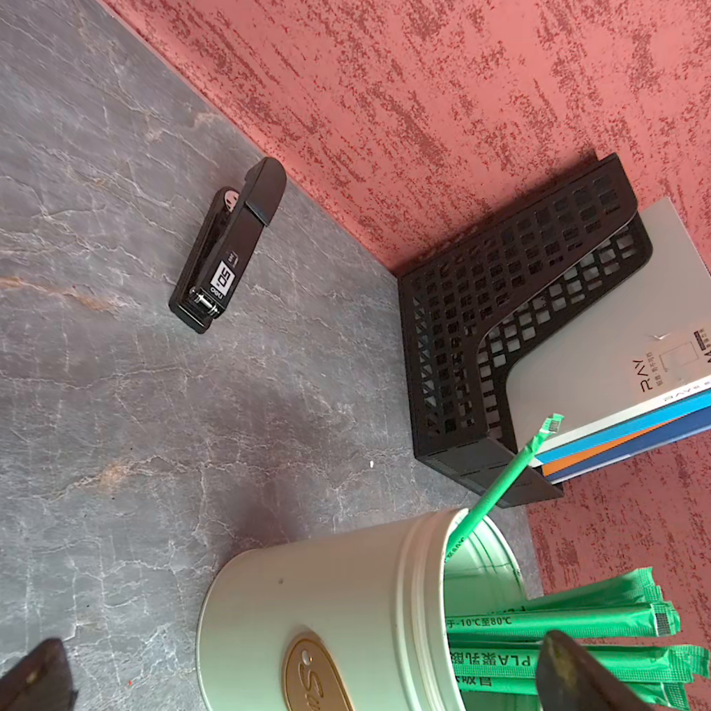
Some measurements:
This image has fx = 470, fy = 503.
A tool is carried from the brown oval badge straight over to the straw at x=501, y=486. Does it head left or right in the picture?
right
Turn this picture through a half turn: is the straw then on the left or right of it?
left
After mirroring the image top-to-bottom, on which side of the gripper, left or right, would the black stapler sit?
left
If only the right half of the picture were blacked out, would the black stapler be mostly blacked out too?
no
